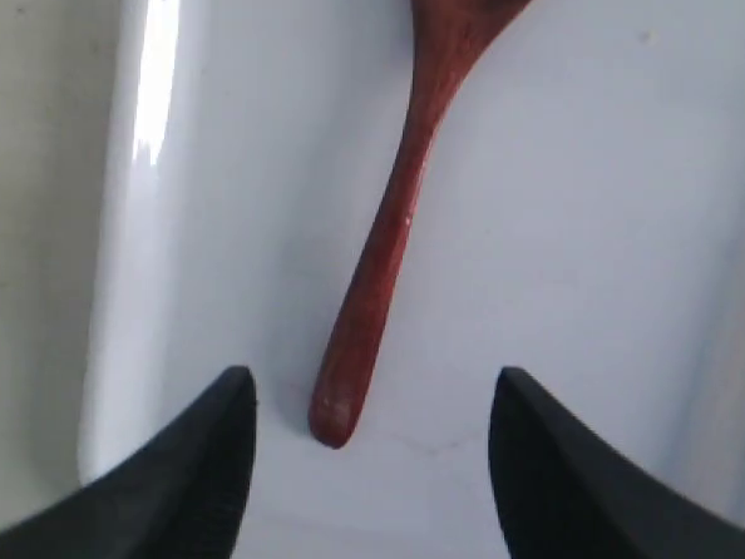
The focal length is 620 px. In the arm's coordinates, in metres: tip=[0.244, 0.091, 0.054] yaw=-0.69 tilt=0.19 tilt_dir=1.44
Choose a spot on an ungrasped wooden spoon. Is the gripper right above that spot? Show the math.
Ungrasped wooden spoon: pixel (395, 229)
Going straight down, the gripper lands at: (398, 315)
Offset right in the image ≈ -0.001 m
Offset up in the image ≈ 0.028 m
Image right, in the arm's axes = (cos(yaw), sin(yaw)) = (cos(-0.69), sin(-0.69)) = (0.771, -0.637)
Image up, in the arm's axes = (-sin(yaw), cos(yaw)) = (0.637, 0.771)
Move = offset right × image right + offset up × image up = -0.001 × (0.771, -0.637) + 0.028 × (0.637, 0.771) = (0.017, 0.022) m
New position = tip + move = (0.244, 0.091) + (0.017, 0.022) = (0.261, 0.113) m
Length of the move = √(0.017² + 0.022²) = 0.028 m
Lined up (within 0.02 m)? 0.028 ≥ 0.02, so no
